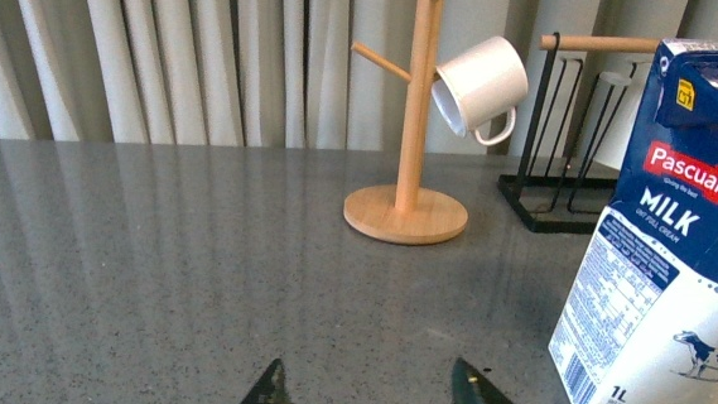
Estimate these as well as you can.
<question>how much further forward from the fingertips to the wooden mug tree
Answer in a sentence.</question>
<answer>In the pointing direction, the distance still to close between the jaws and the wooden mug tree is 39.3 cm.</answer>
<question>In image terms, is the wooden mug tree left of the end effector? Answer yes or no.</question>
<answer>No.</answer>
